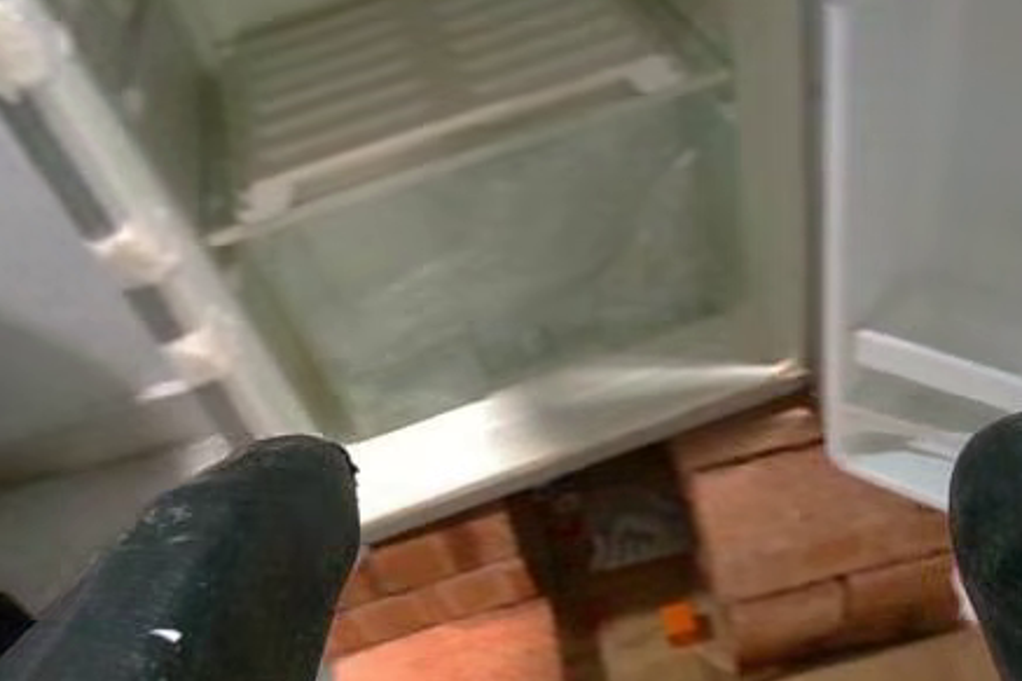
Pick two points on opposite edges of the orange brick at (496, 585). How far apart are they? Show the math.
Real size ≈ 8.8 cm
Opposite edges: (438, 602), (530, 576)
Apparent size = √((530 - 438)² + (602 - 576)²) = 96 px
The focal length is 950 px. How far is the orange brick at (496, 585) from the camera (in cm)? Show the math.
Distance = focal length · real size / apparent size = 950 · 8.8 / 96 = 87.1 cm
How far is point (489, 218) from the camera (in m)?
0.717
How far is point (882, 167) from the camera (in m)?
0.519
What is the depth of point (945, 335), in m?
0.630
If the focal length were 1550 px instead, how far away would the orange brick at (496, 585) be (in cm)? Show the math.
Distance = focal length · real size / apparent size = 1550 · 8.8 / 96 = 142.1 cm
